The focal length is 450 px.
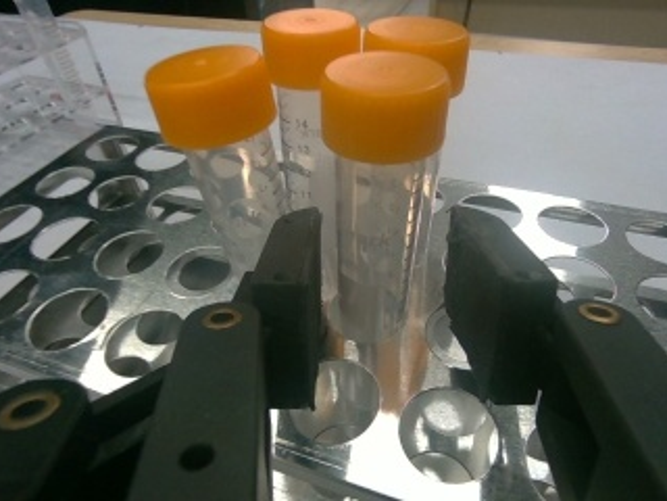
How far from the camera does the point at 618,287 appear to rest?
0.100 m

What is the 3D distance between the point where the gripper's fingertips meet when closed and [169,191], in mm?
82

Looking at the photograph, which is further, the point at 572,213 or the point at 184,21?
the point at 184,21

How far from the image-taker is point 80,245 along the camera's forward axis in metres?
0.134

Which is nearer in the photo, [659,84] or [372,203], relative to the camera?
[372,203]

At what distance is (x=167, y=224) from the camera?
13.8 cm

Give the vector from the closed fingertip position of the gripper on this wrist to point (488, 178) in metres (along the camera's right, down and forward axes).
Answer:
(0.081, -0.050, 0.160)

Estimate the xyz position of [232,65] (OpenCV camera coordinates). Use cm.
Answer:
(-1.6, -3.0, 7.4)

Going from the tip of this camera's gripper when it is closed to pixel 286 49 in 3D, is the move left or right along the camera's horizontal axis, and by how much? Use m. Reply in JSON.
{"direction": "left", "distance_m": 0.023}

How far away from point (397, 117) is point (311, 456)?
0.061m

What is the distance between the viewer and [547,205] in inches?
5.11

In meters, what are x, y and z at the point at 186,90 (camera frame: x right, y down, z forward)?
(-0.023, -0.025, 0.071)

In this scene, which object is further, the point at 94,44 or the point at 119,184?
the point at 94,44

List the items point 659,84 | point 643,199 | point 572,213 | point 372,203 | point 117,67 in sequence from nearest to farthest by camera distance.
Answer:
point 372,203 < point 572,213 < point 643,199 < point 659,84 < point 117,67

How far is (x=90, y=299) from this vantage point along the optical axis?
0.119 meters

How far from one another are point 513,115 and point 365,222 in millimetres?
293

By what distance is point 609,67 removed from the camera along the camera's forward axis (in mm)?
379

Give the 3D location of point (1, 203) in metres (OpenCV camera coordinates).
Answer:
(-0.108, -0.015, 0.150)

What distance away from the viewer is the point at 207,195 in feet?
0.271

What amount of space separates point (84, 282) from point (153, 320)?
0.027 m

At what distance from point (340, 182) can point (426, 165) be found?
1.4 cm

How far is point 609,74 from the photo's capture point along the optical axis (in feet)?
1.214

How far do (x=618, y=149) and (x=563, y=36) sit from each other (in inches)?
53.42

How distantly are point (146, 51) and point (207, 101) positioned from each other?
0.467 meters

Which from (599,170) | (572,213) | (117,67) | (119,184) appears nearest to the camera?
(572,213)

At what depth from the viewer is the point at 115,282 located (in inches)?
4.72

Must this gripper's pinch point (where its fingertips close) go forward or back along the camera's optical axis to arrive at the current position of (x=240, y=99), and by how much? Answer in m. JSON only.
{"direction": "back", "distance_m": 0.038}
